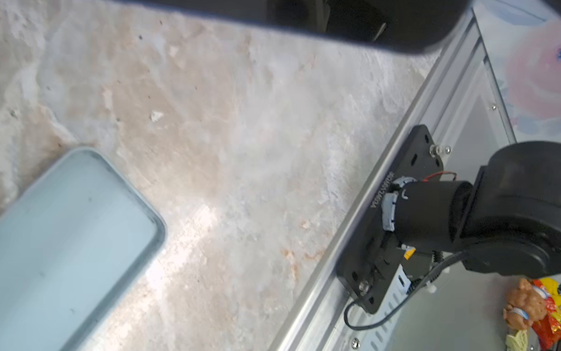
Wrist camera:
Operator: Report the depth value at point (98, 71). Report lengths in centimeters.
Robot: 16.8 centimeters
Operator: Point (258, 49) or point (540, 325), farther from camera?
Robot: point (540, 325)
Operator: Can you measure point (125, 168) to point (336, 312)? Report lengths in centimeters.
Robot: 23.0 centimeters
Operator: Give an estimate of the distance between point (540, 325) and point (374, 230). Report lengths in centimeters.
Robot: 43.7 centimeters
